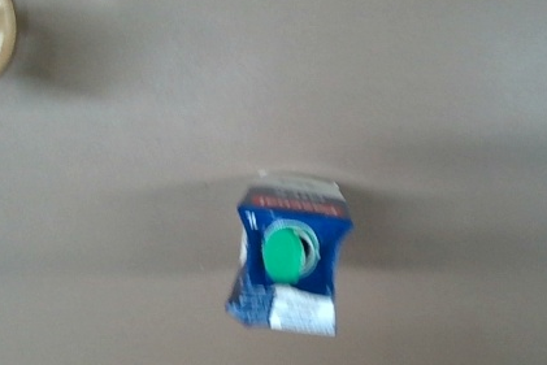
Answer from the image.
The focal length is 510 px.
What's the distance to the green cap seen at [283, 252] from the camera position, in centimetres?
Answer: 29.3 cm.
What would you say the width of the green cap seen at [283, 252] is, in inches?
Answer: 1.0 in.
